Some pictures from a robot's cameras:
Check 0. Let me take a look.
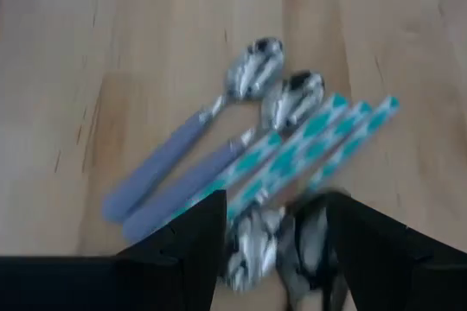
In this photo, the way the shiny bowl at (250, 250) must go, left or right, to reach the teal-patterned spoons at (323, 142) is right.
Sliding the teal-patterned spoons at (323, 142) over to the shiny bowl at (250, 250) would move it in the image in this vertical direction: down.
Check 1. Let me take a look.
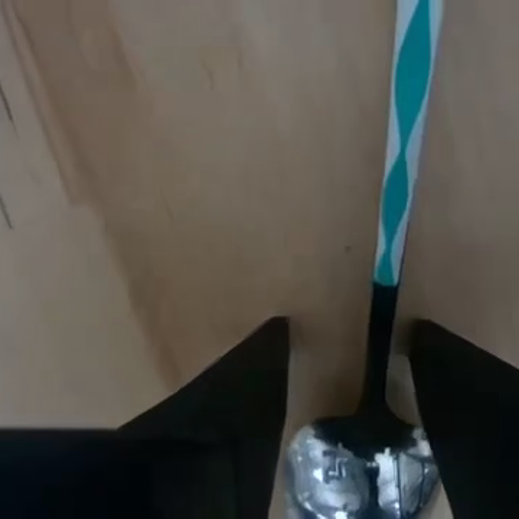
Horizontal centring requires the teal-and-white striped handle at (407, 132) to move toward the left.
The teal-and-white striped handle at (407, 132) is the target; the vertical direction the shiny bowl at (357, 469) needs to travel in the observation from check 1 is up.
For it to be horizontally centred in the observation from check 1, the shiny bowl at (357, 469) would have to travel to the left.
